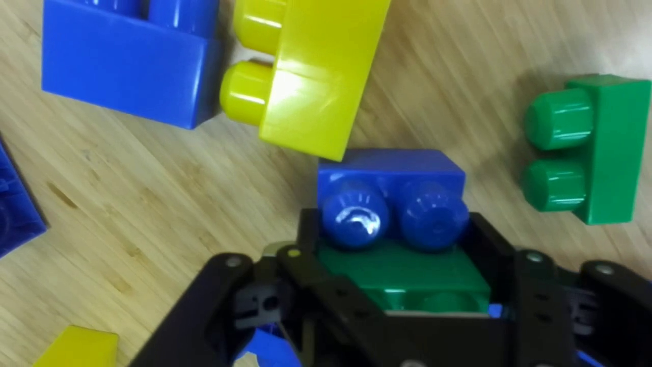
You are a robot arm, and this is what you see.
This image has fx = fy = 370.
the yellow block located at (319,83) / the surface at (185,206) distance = 0.107 m
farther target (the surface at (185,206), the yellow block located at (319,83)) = The surface at (185,206)
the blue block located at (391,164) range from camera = 0.159 m
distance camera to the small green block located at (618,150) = 0.157 m
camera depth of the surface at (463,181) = 0.150 m
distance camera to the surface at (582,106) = 0.156 m
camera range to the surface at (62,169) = 0.196 m
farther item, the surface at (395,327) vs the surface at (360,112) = The surface at (360,112)
